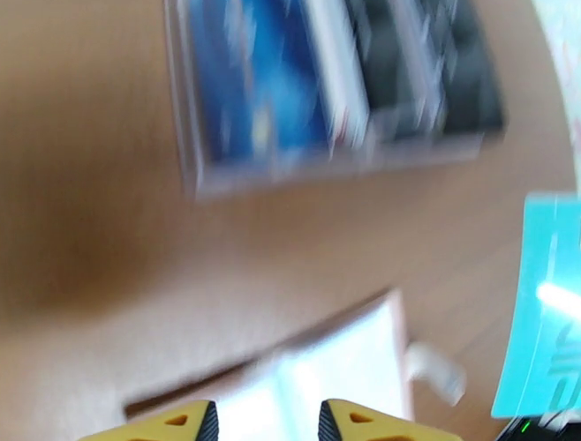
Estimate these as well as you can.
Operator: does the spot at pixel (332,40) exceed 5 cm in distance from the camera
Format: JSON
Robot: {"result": true}
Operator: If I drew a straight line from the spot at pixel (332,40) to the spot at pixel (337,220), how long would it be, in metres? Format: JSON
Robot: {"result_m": 0.092}
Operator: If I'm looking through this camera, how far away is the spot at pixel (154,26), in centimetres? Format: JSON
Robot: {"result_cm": 13.8}
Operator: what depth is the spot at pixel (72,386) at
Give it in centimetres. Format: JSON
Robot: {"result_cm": 12.0}
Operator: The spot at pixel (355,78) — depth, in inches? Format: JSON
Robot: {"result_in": 4.6}
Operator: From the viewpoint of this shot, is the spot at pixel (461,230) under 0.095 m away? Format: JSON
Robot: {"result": false}
